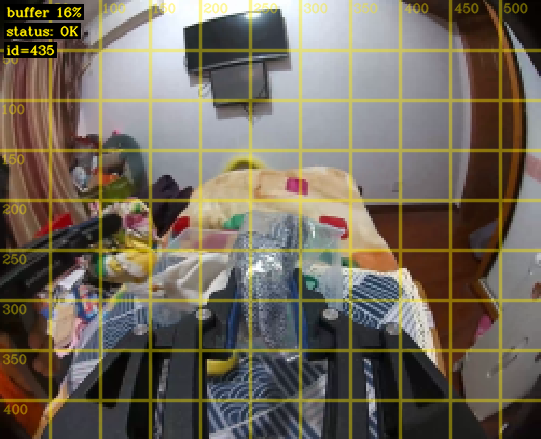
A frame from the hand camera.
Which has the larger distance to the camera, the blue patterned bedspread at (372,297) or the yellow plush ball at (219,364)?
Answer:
the blue patterned bedspread
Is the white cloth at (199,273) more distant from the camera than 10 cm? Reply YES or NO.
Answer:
YES
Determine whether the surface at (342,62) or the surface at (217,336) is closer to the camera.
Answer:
the surface at (217,336)
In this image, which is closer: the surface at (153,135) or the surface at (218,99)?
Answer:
the surface at (218,99)
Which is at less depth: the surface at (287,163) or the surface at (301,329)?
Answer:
the surface at (301,329)
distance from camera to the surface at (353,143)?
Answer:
140.0 cm
